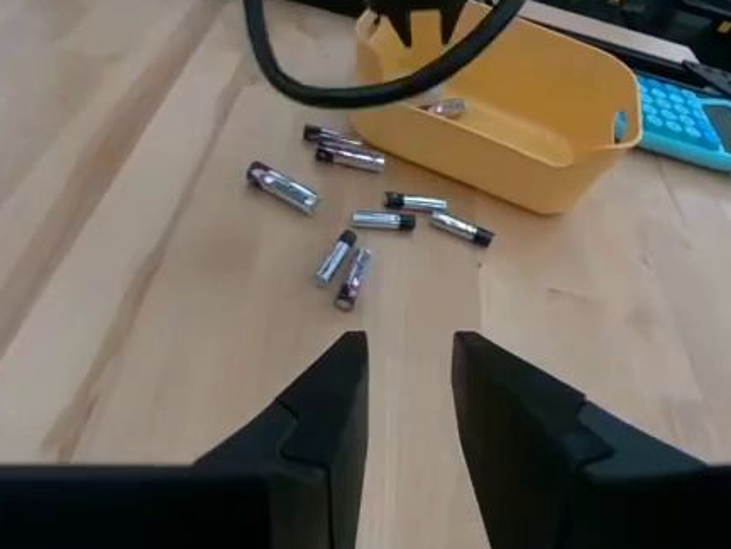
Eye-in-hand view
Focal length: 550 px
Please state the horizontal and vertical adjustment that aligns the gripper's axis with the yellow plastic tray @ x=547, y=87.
right by 0.151 m, then up by 0.026 m
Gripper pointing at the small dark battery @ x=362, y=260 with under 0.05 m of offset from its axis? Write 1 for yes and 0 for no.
0
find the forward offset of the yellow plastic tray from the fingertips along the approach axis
0.398 m
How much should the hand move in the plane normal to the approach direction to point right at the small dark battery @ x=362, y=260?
left by 0.009 m, then down by 0.062 m
